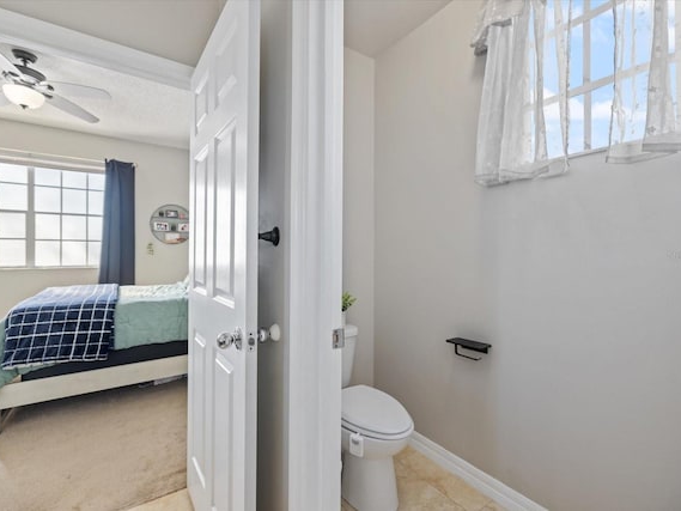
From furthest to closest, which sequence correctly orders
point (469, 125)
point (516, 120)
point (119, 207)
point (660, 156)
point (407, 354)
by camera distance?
point (119, 207), point (407, 354), point (469, 125), point (516, 120), point (660, 156)

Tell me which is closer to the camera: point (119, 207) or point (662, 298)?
point (662, 298)

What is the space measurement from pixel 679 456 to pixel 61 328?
10.7 ft

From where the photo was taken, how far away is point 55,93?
2.67 m

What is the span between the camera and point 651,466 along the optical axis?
114cm

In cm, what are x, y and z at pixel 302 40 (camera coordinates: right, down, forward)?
(-11, -62, 94)

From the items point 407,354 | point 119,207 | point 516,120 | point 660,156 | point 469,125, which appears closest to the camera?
point 660,156

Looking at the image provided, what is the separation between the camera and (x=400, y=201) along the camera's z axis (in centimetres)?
204

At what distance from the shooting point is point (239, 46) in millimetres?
979

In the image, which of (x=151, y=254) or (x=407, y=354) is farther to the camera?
(x=151, y=254)

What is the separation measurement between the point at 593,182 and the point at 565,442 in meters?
1.02

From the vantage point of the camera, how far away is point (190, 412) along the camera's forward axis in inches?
59.0

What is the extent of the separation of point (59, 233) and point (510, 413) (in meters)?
5.28

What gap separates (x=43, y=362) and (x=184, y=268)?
2.82 m

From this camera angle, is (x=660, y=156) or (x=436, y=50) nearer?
(x=660, y=156)

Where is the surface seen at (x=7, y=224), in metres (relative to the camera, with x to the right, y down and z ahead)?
(-4.04, -0.38, 3.89)

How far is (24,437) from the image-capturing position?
6.59 feet

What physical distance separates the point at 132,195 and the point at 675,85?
523 centimetres

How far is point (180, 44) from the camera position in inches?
60.7

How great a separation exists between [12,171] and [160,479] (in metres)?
4.37

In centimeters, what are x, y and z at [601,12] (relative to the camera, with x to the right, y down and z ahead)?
(96, -90, 125)

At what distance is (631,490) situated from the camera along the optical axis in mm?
1180

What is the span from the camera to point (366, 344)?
2.19m
